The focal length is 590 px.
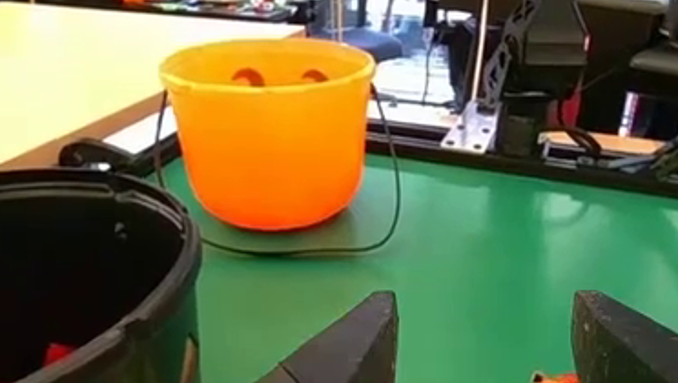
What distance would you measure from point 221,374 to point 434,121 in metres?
0.45

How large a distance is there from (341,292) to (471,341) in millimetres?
105

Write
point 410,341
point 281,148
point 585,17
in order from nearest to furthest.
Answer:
point 410,341 → point 281,148 → point 585,17

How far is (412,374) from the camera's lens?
359 millimetres

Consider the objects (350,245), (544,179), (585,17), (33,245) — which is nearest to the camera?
(33,245)

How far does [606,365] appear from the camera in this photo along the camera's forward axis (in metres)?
0.08

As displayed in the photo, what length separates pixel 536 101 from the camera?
0.60 metres

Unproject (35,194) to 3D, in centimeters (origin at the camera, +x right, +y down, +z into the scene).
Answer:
(-14.9, 0.2, 31.1)

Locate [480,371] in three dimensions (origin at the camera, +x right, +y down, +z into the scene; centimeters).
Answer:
(8.9, 11.3, 35.8)

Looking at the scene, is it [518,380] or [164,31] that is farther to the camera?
[164,31]

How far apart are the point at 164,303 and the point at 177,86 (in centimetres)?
27.5

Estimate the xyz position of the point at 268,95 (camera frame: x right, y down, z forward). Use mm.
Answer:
(-48, -68, 434)

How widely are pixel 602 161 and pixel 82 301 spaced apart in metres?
0.51

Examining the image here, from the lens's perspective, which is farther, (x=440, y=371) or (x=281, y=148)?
(x=281, y=148)

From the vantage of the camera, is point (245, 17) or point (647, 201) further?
point (245, 17)

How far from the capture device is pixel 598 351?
0.08 meters

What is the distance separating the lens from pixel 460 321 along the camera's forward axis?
403 millimetres

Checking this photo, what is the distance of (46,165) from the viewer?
2.145ft

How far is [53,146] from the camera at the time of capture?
2.151ft

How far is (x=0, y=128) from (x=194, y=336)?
21.44 inches

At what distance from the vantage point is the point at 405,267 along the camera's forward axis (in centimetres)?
46.7

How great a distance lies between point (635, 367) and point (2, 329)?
0.33 metres

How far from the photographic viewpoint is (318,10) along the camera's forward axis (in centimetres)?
224.0
